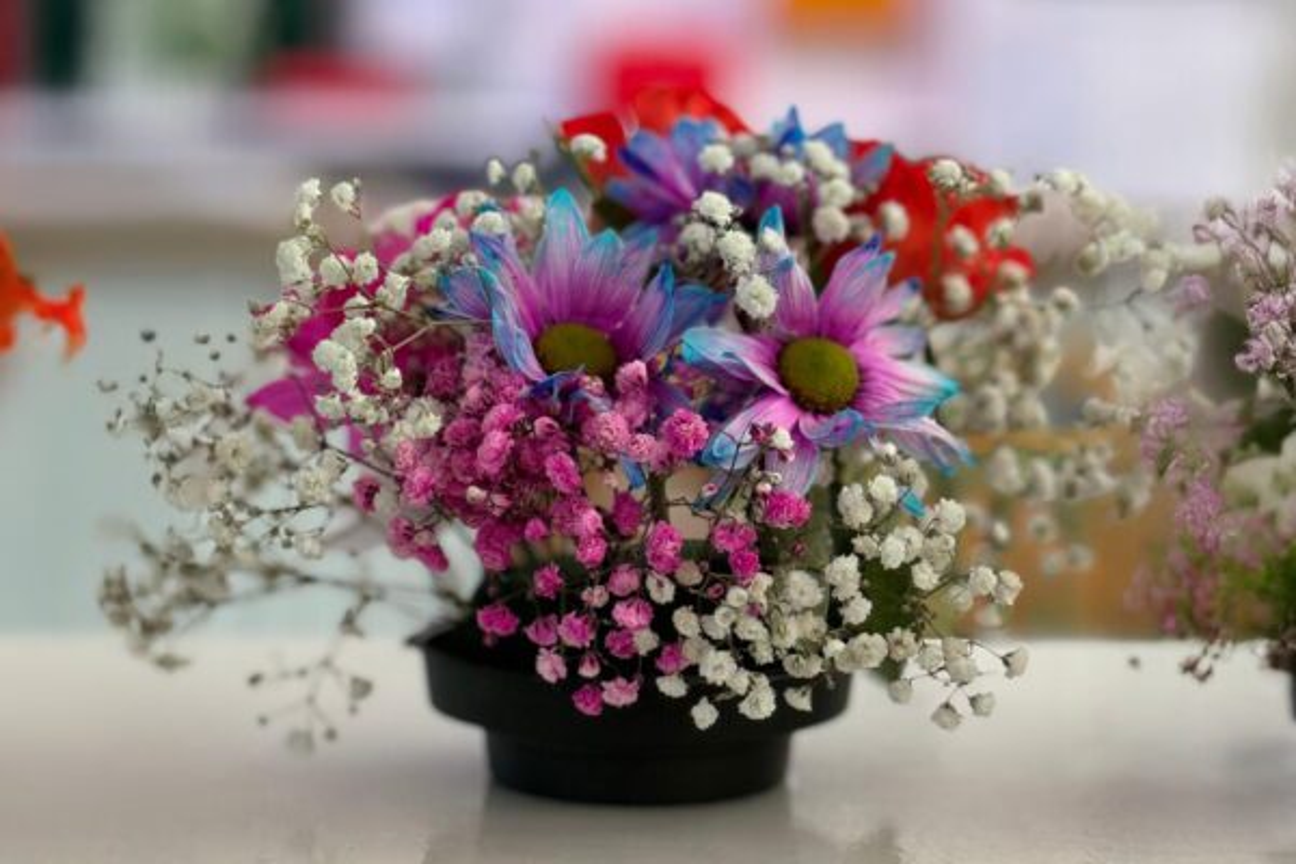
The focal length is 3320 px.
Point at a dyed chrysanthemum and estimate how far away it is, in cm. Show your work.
Position in the image: (828, 368)
Opposite edges: (685, 359), (955, 385)
Size in pixels = √((955 - 685)² + (385 - 359)²) = 271 px
Physical size ≈ 6.2 cm
Depth = focal length × physical size / size in pixels = 3320 × 6.2 / 271 = 76.0 cm
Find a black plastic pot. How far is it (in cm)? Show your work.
Position in the image: (608, 739)
Opposite edges: (435, 700), (785, 765)
Size in pixels = √((785 - 435)² + (765 - 700)²) = 356 px
Physical size ≈ 8.5 cm
Depth = focal length × physical size / size in pixels = 3320 × 8.5 / 356 = 79.3 cm
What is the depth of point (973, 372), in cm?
86.4
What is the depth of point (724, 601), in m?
0.730
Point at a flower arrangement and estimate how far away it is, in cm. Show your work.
Position in the image: (618, 420)
Opposite edges: (160, 471), (1042, 376)
Size in pixels = √((1042 - 160)² + (471 - 376)²) = 887 px
Physical size ≈ 20.3 cm
Depth = focal length × physical size / size in pixels = 3320 × 20.3 / 887 = 76.0 cm
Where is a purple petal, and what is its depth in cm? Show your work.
Position in the image: (560, 240)
Opposite edges: (547, 299), (569, 193)
Size in pixels = √((569 - 547)² + (299 - 193)²) = 108 px
Physical size ≈ 2.5 cm
Depth = focal length × physical size / size in pixels = 3320 × 2.5 / 108 = 76.9 cm
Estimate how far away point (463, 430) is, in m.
0.734
